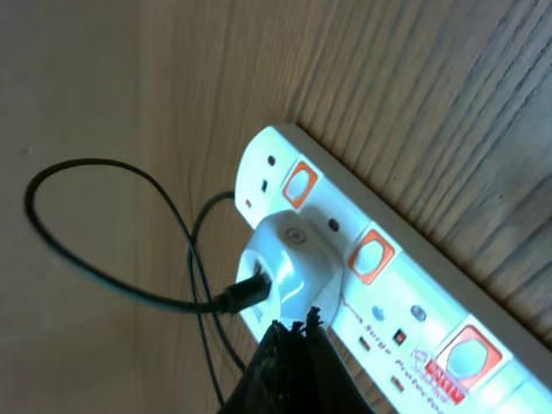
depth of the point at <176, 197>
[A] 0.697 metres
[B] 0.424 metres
B
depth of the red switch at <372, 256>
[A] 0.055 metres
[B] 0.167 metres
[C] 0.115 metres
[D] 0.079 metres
B
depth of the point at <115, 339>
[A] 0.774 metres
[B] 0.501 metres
A
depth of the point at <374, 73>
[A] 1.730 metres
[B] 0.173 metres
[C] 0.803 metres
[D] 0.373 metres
B
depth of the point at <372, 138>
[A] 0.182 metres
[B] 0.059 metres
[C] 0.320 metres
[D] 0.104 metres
A
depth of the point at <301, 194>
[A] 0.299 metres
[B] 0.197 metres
B
